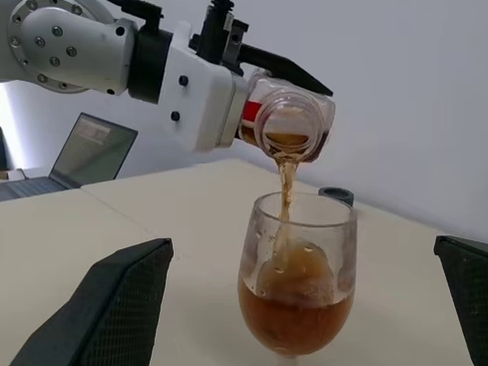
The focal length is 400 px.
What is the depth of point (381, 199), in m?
0.74
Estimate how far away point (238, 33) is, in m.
0.21
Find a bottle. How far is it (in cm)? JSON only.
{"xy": [286, 119], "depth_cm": 20.3}
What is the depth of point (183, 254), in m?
0.52
